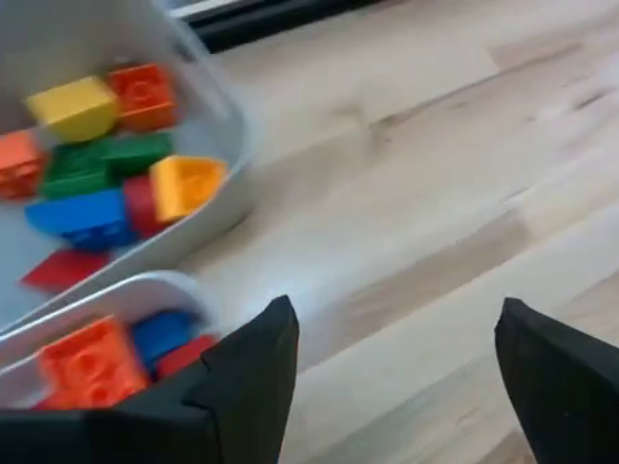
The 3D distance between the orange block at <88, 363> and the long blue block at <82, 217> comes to 8.4 cm.
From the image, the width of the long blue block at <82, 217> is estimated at 2.9 cm.
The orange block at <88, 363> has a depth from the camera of 18.9 cm.
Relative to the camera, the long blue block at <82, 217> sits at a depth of 23.1 cm.
